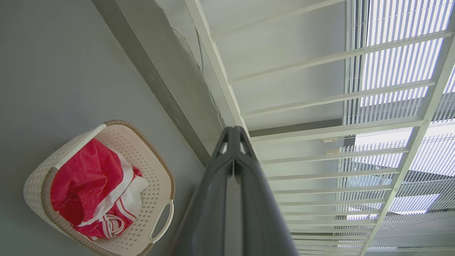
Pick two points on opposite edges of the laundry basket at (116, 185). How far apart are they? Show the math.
Real size ≈ 23.2 cm
Edge pixels: (67, 235), (154, 148)
Size in the image = sqrt((154 - 67)^2 + (235 - 148)^2) = 123 px
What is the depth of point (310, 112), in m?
1.09
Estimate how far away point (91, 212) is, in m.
0.35
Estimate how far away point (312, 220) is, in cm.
140.3
